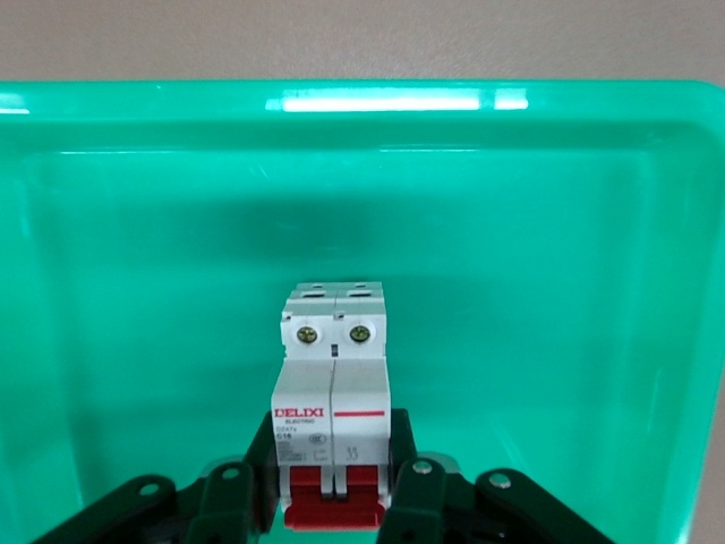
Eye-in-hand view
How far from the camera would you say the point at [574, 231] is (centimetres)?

20.0 centimetres

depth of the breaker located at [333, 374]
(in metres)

0.141 metres

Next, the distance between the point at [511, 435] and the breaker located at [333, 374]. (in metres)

0.131 metres

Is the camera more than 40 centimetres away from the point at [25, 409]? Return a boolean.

false

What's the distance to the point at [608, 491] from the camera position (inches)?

8.9 inches

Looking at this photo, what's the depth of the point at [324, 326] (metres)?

0.146 metres

